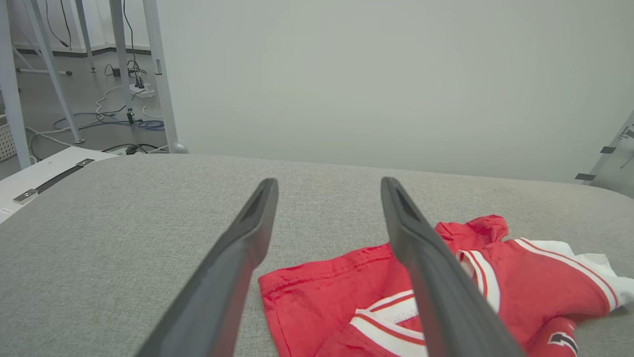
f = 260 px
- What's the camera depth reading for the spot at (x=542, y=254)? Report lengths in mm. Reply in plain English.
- Somewhere near 272 mm.
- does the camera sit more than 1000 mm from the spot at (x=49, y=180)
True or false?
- false
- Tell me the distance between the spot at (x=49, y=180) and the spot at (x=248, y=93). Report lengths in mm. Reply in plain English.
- About 544 mm apart.
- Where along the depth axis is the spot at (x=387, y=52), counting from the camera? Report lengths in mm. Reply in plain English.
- 571 mm from the camera.
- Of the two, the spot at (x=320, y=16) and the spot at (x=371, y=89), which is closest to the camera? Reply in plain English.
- The spot at (x=320, y=16) is in front.
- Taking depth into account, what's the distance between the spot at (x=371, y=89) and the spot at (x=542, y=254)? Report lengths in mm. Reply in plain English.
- I get 465 mm.
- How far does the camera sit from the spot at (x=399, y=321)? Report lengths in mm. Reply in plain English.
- I'd estimate 200 mm.
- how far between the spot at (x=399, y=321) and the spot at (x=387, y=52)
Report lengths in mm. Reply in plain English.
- The distance is about 546 mm.
